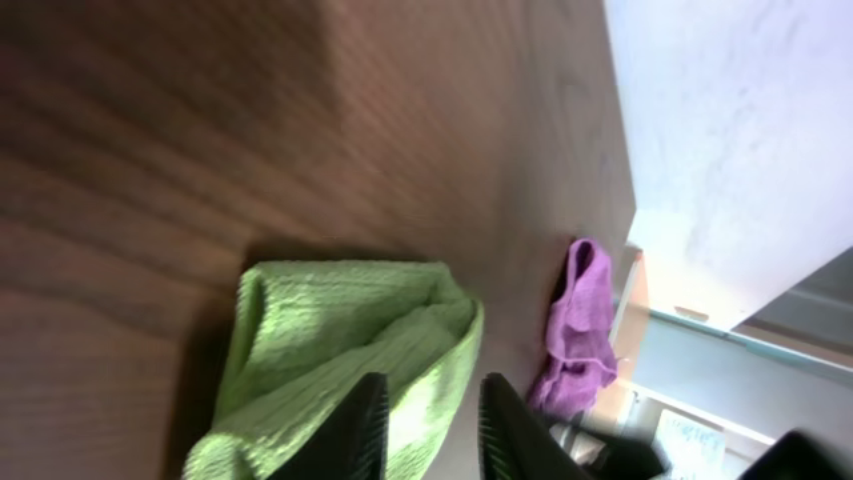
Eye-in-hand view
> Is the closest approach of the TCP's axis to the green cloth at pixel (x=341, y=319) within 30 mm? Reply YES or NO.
NO.
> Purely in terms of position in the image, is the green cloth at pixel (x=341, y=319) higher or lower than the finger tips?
Higher.
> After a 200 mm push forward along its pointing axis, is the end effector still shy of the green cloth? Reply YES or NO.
NO.
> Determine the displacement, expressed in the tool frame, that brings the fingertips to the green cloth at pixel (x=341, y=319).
34 mm to the left / 32 mm down / 70 mm forward.
